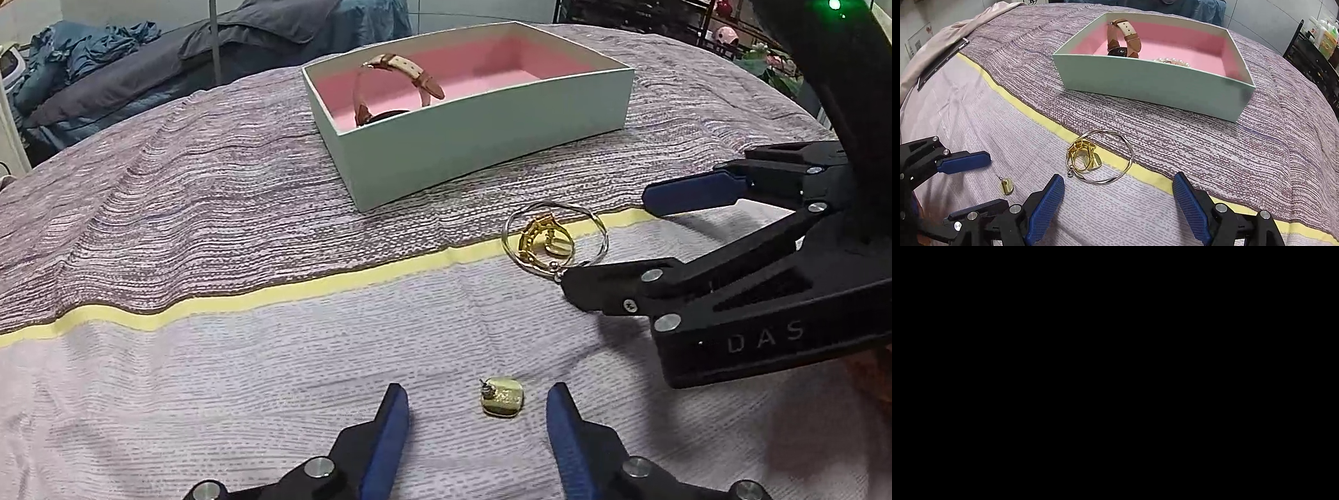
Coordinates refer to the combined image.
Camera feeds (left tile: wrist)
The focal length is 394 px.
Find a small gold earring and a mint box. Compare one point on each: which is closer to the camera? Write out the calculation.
Small gold earring: pixel (502, 397), depth ≈ 12.6 cm
Mint box: pixel (495, 134), depth ≈ 20.7 cm
Compare the depths: 12.6 < 20.7
Closer to the camera: small gold earring
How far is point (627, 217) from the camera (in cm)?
19.4
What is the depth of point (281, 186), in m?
0.217
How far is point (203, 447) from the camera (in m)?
0.101
